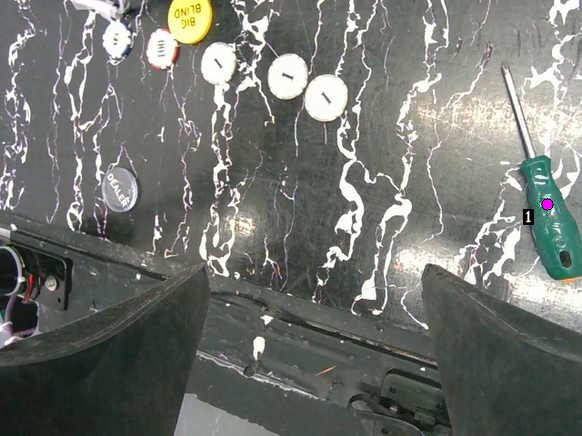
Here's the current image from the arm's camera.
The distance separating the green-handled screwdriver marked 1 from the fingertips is 198 millimetres.
